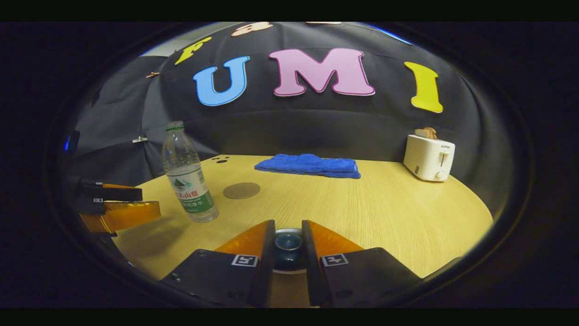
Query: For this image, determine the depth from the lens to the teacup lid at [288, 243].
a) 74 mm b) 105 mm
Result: b
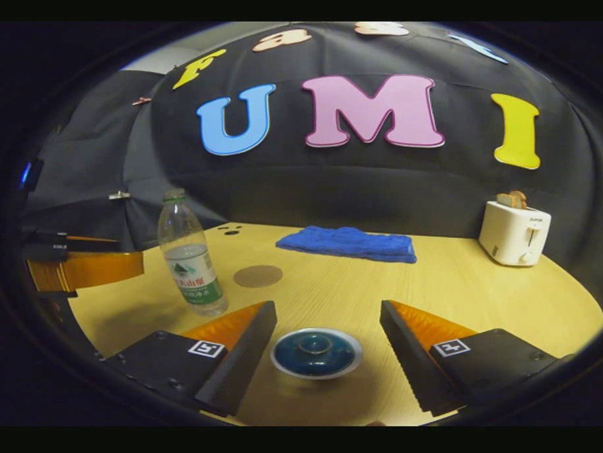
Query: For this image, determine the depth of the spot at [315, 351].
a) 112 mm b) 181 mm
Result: b
